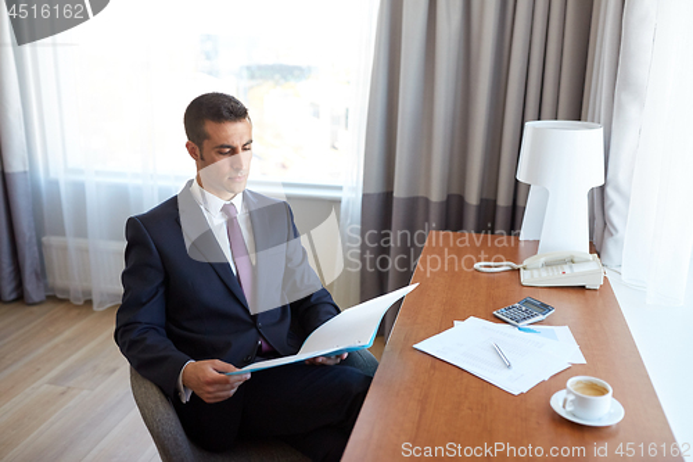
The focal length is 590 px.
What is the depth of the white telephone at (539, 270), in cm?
168.9
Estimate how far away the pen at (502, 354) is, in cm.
123.4
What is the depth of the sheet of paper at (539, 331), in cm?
135.9
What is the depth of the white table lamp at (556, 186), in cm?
174.2
